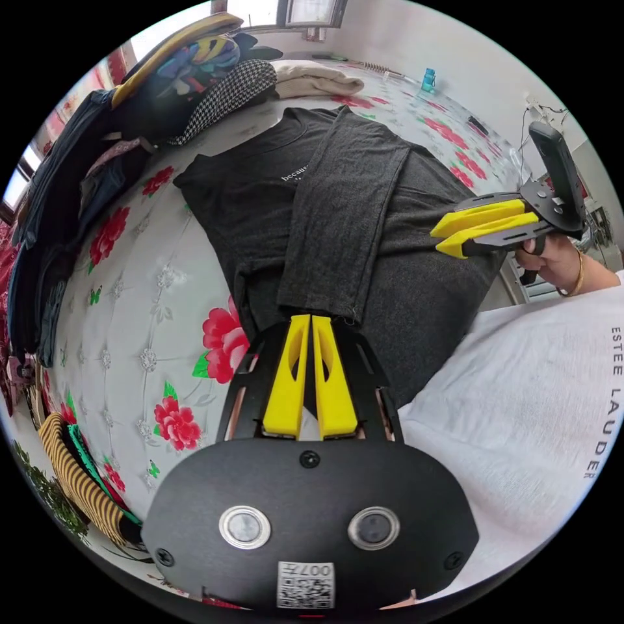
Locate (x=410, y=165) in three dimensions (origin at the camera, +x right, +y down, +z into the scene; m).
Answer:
(0.273, -0.431, 0.369)

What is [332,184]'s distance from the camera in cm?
32.6

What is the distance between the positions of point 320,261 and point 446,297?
0.26 m

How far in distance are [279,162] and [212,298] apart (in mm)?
346

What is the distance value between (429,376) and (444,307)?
0.459 feet

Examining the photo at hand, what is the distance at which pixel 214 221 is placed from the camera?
0.30 m

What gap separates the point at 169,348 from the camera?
0.915ft

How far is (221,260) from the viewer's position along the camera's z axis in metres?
0.30

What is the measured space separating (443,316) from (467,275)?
0.14 m

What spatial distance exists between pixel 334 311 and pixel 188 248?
1.040 feet

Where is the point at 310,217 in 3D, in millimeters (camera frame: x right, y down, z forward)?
(-8, -185, 312)

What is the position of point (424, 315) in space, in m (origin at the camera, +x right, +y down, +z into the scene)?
(0.204, -0.003, 0.305)

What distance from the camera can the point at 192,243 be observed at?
1.006 ft

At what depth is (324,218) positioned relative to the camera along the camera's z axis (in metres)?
0.31

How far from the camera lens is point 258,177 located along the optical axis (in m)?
0.32

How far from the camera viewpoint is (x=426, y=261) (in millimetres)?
316

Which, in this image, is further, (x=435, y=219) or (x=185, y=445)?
(x=435, y=219)

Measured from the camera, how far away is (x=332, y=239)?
31.0cm

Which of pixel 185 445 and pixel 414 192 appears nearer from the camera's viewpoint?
pixel 185 445

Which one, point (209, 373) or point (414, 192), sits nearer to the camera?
point (209, 373)

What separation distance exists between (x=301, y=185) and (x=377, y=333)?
1.070 ft
